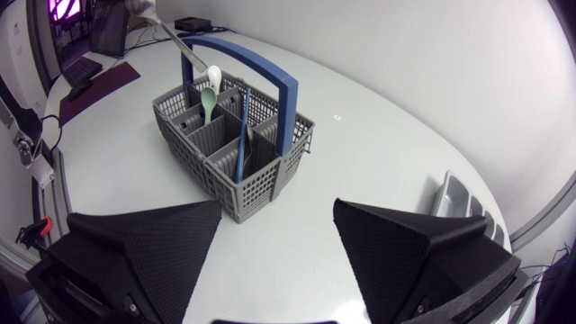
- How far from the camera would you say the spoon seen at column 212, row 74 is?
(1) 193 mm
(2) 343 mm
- 2
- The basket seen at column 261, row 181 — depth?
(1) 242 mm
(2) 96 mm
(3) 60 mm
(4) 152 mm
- 1
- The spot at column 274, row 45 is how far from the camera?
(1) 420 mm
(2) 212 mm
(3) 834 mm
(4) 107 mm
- 3
